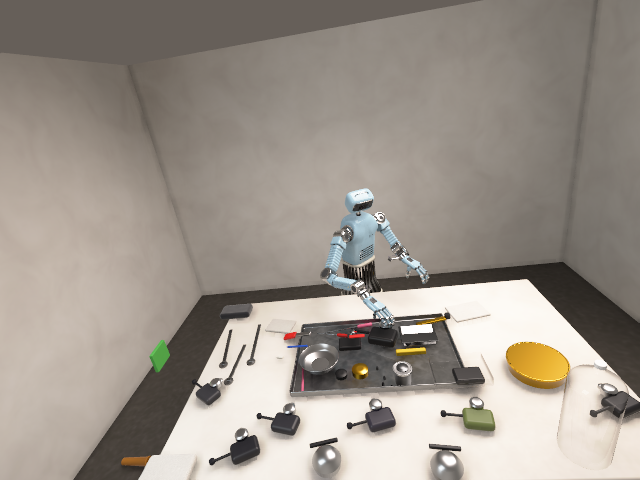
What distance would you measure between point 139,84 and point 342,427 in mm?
3544

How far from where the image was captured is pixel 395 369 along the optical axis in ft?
5.598

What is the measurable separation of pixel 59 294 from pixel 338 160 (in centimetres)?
258.6

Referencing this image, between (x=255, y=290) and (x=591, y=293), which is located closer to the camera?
(x=591, y=293)

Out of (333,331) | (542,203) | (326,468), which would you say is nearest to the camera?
(326,468)

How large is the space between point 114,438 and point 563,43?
15.877 feet

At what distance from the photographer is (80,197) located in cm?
263.4

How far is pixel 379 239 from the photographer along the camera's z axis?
12.820ft

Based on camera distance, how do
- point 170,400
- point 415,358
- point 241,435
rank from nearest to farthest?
point 241,435, point 415,358, point 170,400

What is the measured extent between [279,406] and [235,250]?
2.584m

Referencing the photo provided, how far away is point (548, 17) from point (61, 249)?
4.252 meters

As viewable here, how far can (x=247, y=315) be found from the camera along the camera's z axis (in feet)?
8.100

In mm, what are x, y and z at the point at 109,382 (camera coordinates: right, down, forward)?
(-1632, 1105, 2720)

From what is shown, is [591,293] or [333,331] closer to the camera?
[333,331]

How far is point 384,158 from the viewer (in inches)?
139.89

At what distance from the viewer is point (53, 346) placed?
2280 millimetres

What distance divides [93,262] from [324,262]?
2261mm

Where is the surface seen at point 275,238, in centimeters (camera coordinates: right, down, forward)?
(-50.6, -1.7, 399.3)

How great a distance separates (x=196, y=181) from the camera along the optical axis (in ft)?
12.435

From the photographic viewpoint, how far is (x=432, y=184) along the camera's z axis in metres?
3.623

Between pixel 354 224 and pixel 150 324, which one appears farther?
pixel 150 324

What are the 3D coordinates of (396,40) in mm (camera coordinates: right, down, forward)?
(684, -1783, 3136)

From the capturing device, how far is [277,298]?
4040 mm
